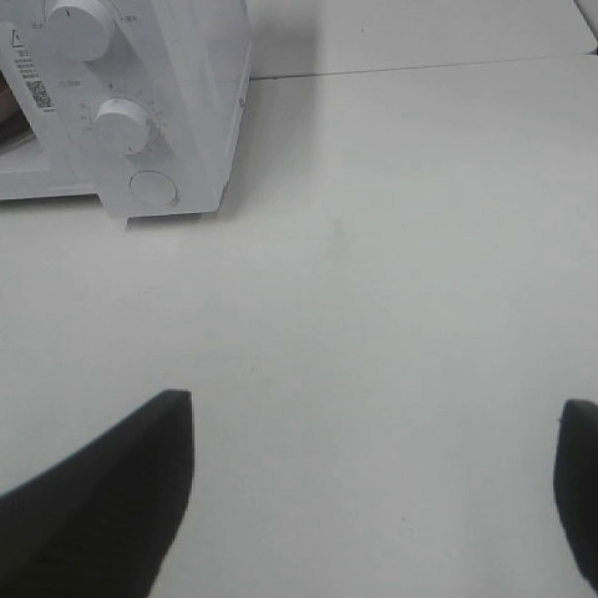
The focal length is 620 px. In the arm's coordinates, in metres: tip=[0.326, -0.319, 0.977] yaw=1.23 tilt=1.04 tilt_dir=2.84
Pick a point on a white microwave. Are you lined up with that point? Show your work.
White microwave: at (188, 64)
Going straight down, the gripper lands: below the picture
Offset right in the picture ~ -0.151 m
Offset up in the picture ~ 0.371 m
Picture right, in the arm's axes = (cos(yaw), sin(yaw)) = (cos(1.23), sin(1.23)) = (0.334, 0.942)
Picture up, in the arm's axes = (-sin(yaw), cos(yaw)) = (-0.942, 0.334)
Move = offset right * picture right + offset up * picture up = -0.151 * (0.334, 0.942) + 0.371 * (-0.942, 0.334) = (-0.400, -0.018) m
Goal = tip + move = (0.326, -0.319) + (-0.400, -0.018) = (-0.074, -0.337) m
Distance to move = sqrt((-0.400)**2 + (-0.018)**2) = 0.400 m
Lined up (within 0.02 m)? 0.400 >= 0.02, so no
